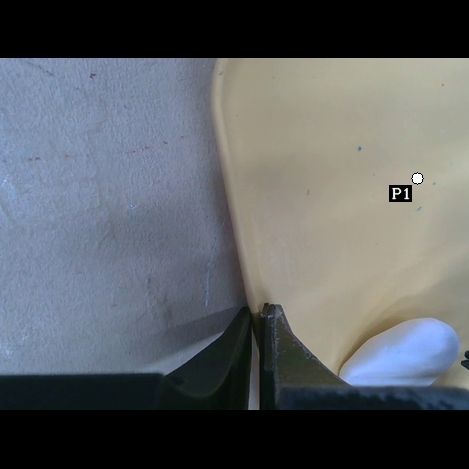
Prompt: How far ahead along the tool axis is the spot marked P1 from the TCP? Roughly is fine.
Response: approx. 58 millimetres

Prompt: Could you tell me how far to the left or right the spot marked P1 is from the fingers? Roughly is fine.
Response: right by 75 millimetres

